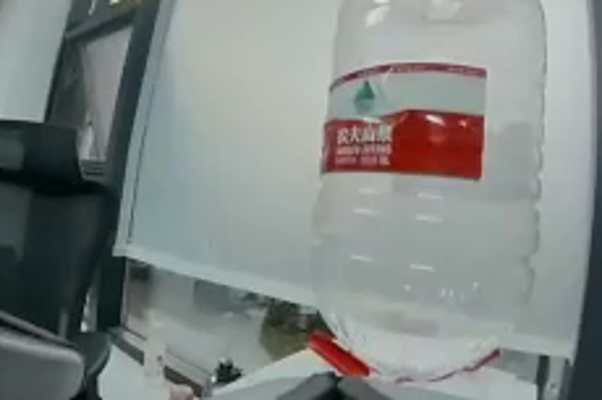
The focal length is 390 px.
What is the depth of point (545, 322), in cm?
73.9
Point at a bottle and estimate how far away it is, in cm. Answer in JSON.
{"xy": [427, 228], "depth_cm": 31.7}
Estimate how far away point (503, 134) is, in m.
0.32
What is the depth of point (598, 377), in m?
0.62
